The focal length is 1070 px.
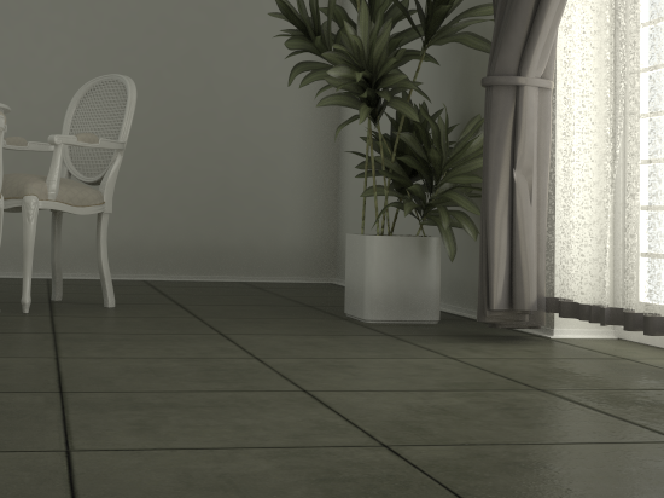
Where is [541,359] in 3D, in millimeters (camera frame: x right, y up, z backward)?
(648, -338, -3427)

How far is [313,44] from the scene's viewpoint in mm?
4371

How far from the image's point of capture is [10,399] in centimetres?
236

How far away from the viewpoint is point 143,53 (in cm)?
660

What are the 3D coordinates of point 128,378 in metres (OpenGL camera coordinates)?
(-0.52, -0.33, -2.72)

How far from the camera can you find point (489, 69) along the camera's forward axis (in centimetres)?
385

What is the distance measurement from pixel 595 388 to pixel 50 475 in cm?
161

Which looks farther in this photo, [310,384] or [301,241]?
[301,241]

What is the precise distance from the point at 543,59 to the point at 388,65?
2.10ft

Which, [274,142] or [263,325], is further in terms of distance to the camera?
[274,142]

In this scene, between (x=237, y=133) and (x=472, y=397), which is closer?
(x=472, y=397)

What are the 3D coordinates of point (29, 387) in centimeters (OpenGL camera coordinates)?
(-72, -33, -253)

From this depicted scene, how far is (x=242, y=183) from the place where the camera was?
22.3ft

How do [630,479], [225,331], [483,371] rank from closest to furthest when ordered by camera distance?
[630,479] < [483,371] < [225,331]

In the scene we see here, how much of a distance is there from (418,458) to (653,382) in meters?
1.29

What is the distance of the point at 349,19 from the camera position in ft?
15.5

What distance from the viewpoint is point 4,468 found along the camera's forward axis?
1.75m

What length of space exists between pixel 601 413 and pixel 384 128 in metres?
3.73

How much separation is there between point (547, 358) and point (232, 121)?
3.74 metres

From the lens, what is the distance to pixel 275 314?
461cm

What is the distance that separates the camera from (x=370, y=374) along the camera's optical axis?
9.73ft

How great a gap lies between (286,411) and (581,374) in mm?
1116

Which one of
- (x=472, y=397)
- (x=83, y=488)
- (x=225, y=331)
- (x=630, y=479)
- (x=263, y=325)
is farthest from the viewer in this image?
(x=263, y=325)
